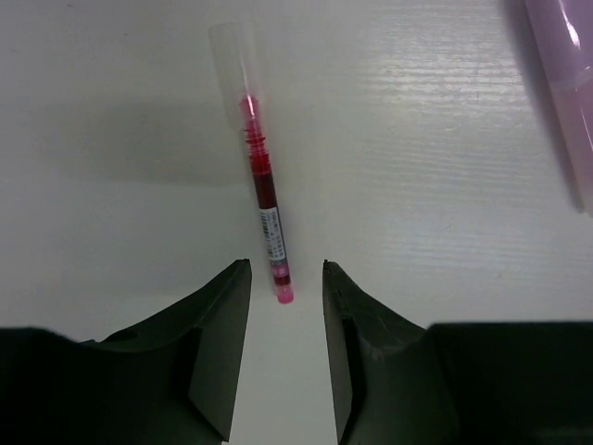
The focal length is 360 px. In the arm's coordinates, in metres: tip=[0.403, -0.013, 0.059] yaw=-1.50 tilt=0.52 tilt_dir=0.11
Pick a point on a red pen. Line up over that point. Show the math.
Red pen: pixel (232, 44)
Spot straight below the gripper: (288, 227)
Gap right in the image ≈ -0.023 m
Gap up in the image ≈ 0.088 m
Image right, in the arm's axes = (cos(yaw), sin(yaw)) = (cos(-1.50), sin(-1.50)) = (0.071, -0.997)
Image up, in the arm's axes = (-sin(yaw), cos(yaw)) = (0.997, 0.071)
Move = gap right × image right + gap up × image up = -0.023 × (0.071, -0.997) + 0.088 × (0.997, 0.071) = (0.086, 0.029) m
New position = tip + move = (0.403, -0.013) + (0.086, 0.029) = (0.489, 0.016) m
Length of the move = √(0.086² + 0.029²) = 0.091 m
Lined up before moving (within 0.02 m)? 0.091 ≥ 0.02, so no
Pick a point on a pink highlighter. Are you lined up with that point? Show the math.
Pink highlighter: pixel (561, 22)
Spot straight below the gripper: (288, 227)
Gap right in the image ≈ 0.113 m
Gap up in the image ≈ 0.093 m
Image right, in the arm's axes = (cos(yaw), sin(yaw)) = (cos(-1.50), sin(-1.50)) = (0.071, -0.997)
Image up, in the arm's axes = (-sin(yaw), cos(yaw)) = (0.997, 0.071)
Move = gap right × image right + gap up × image up = 0.113 × (0.071, -0.997) + 0.093 × (0.997, 0.071) = (0.101, -0.106) m
New position = tip + move = (0.403, -0.013) + (0.101, -0.106) = (0.504, -0.119) m
Length of the move = √(0.101² + (-0.106)²) = 0.146 m
Lined up (within 0.02 m)? 0.146 ≥ 0.02, so no
